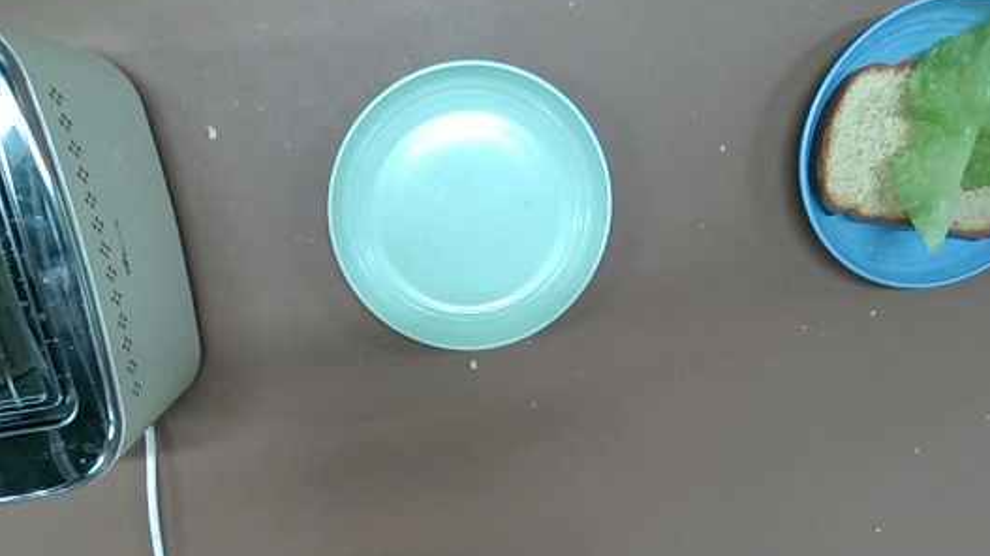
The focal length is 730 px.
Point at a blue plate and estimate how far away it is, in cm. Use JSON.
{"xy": [889, 254], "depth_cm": 53.6}
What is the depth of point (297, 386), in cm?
56.7
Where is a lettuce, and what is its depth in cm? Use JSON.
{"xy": [964, 108], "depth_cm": 48.1}
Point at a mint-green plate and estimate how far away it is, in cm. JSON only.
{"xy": [470, 183], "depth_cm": 52.1}
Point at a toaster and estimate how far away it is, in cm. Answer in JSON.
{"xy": [2, 149], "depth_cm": 34.1}
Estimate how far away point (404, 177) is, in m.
0.518
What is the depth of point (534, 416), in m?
0.578
